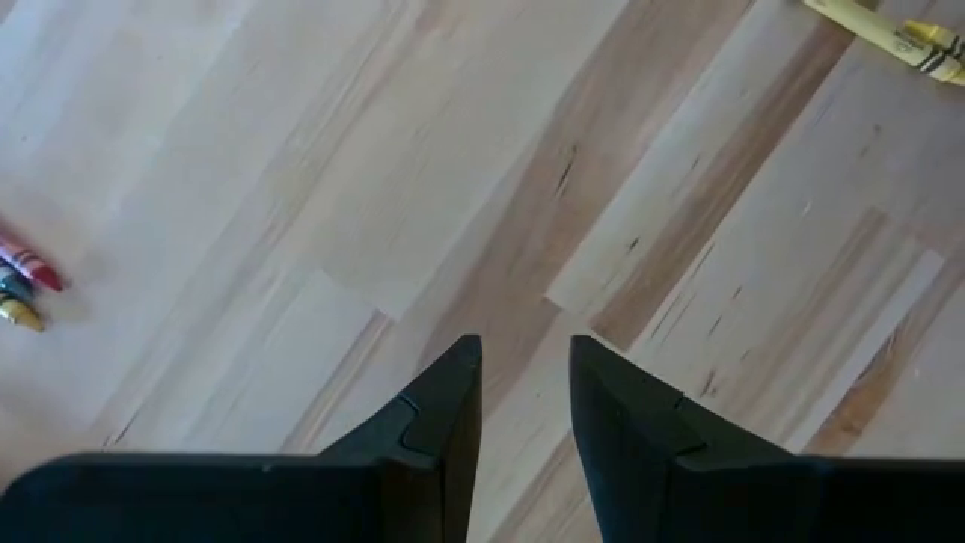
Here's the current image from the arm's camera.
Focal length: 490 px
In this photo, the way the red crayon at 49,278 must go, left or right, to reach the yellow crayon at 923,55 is right.
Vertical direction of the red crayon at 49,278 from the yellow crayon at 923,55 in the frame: down
